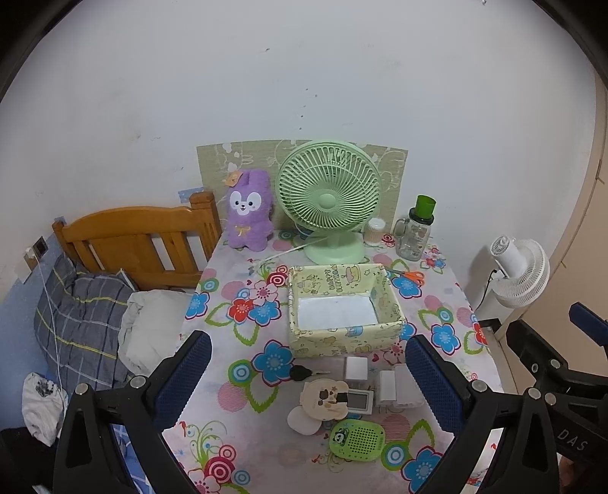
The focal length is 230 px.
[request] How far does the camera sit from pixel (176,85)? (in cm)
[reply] Pixel (176,85) appears at a camera distance of 41.8 centimetres.
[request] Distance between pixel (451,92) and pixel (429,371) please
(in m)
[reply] The 3D distance between pixel (451,92) and pixel (429,371) comes to 0.733 metres.
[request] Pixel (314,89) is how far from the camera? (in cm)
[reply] Relative to the camera, pixel (314,89) sits at a depth of 46.7 centimetres.
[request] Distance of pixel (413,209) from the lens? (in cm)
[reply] Seen from the camera, pixel (413,209) lies at a depth of 58.9 centimetres.
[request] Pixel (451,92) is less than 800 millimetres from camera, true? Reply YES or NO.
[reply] YES.
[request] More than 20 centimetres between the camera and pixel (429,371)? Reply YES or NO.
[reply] NO.
